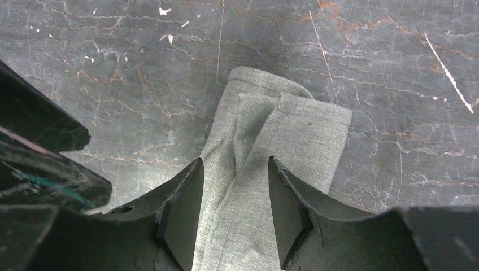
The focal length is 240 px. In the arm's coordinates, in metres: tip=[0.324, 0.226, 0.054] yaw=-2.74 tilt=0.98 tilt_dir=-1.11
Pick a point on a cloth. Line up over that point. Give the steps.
Cloth: pixel (271, 121)
Spot straight below the gripper: (238, 162)
Offset right in the image ≈ 0.023 m
Offset up in the image ≈ 0.028 m
Image right, in the arm's axes = (cos(yaw), sin(yaw)) = (cos(-2.74), sin(-2.74)) = (-0.920, -0.391)
Image up, in the arm's axes = (-sin(yaw), cos(yaw)) = (0.391, -0.920)
Move = offset right × image right + offset up × image up = 0.023 × (-0.920, -0.391) + 0.028 × (0.391, -0.920) = (-0.010, -0.035) m
Target = tip + move = (0.324, 0.226) + (-0.010, -0.035) = (0.314, 0.191) m
Length of the move = √((-0.010)² + (-0.035)²) = 0.036 m
Already lined up (within 0.02 m)? 0.036 ≥ 0.02, so no
